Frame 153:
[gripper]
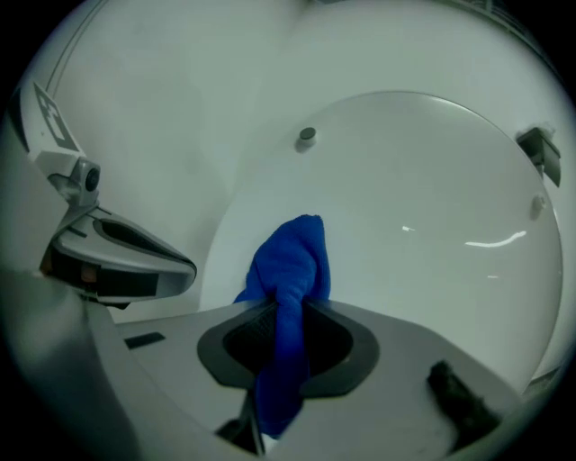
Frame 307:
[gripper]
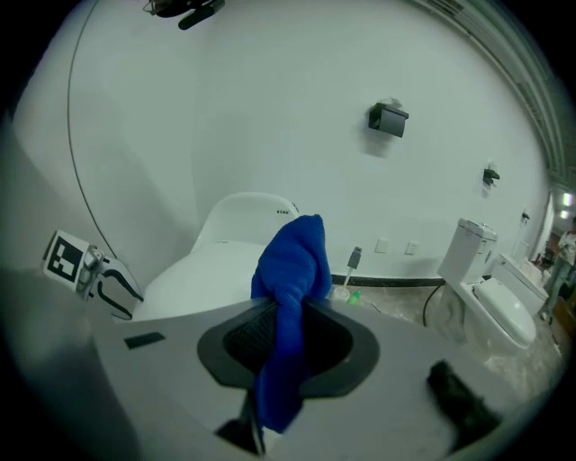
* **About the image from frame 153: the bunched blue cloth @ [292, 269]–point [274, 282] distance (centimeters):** 1.8
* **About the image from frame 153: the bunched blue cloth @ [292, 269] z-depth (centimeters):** 10.4
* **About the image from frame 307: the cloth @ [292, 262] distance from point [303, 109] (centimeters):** 79.1
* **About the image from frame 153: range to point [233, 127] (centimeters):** 45.2
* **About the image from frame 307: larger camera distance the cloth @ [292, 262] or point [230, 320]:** cloth @ [292, 262]
